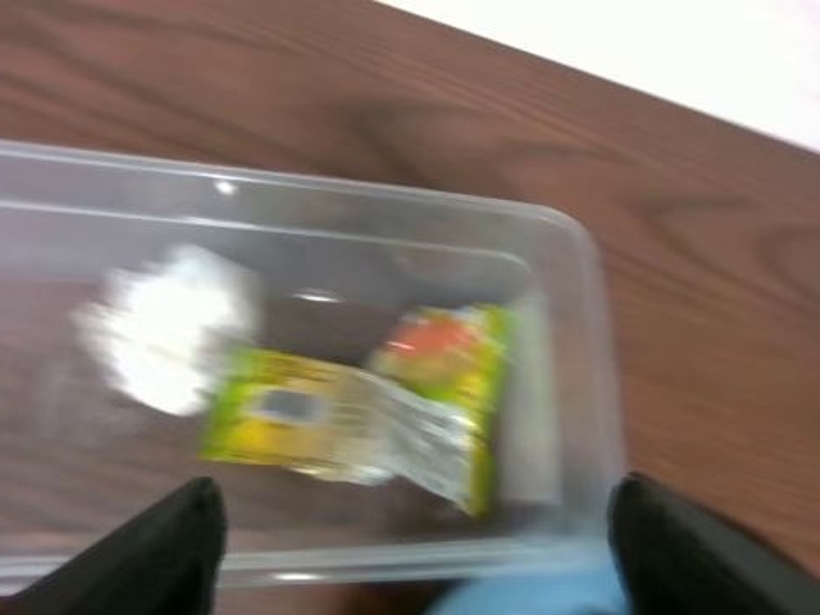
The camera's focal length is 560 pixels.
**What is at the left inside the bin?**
A crumpled white item, like tissue

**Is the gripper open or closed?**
The gripper is open.

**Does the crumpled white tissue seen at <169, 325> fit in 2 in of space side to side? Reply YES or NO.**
NO.

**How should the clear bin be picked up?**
Grip it by the rim and keep it level

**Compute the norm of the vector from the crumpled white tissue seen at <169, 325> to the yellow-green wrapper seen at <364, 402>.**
3.7 in.

